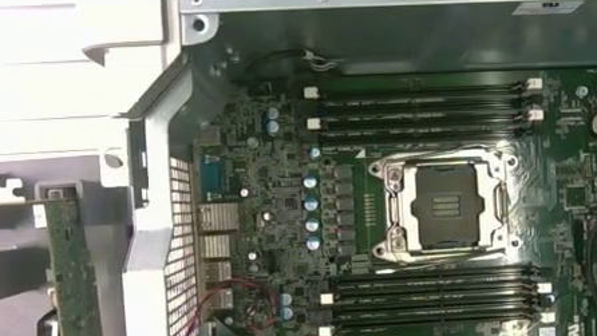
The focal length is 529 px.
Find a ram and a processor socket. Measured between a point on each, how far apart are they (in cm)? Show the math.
Ram: pixel (428, 314), depth ≈ 36.2 cm
Processor socket: pixel (442, 205), depth ≈ 35.8 cm
Offset in the image plane ≈ 7.6 cm
Depth offset = 36.2 - 35.8 = 0.4 cm
Straight-line distance = sqrt(offset in the image plane^2 + depth offset^2) = sqrt(7.6^2 + 0.4^2) = 7.6 cm
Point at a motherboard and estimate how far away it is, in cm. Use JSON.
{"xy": [276, 208], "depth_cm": 35.8}
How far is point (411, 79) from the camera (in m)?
0.356
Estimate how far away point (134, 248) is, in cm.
21.5
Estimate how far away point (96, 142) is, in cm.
37.3
